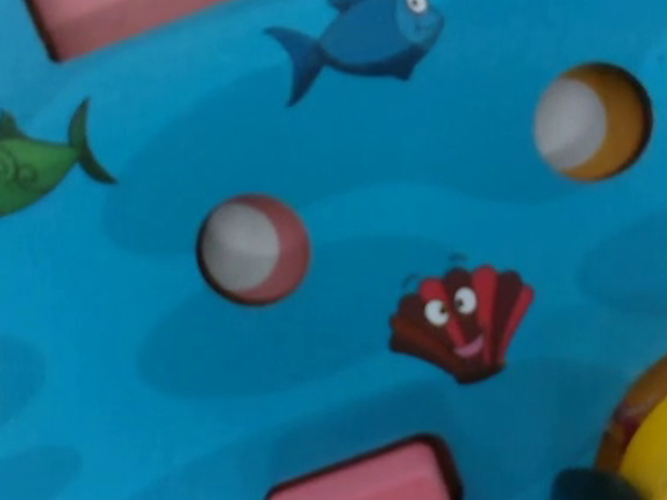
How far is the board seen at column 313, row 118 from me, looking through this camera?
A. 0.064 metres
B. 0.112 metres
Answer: B.
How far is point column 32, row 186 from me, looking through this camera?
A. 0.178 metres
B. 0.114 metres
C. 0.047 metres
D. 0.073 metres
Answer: B.
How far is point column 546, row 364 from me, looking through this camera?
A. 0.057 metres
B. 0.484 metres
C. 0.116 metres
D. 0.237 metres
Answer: C.
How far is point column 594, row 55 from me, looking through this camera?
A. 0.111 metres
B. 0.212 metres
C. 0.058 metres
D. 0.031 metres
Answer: A.
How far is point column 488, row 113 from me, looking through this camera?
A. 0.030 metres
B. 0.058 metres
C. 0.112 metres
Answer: C.
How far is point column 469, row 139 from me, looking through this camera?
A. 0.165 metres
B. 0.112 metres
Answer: B.
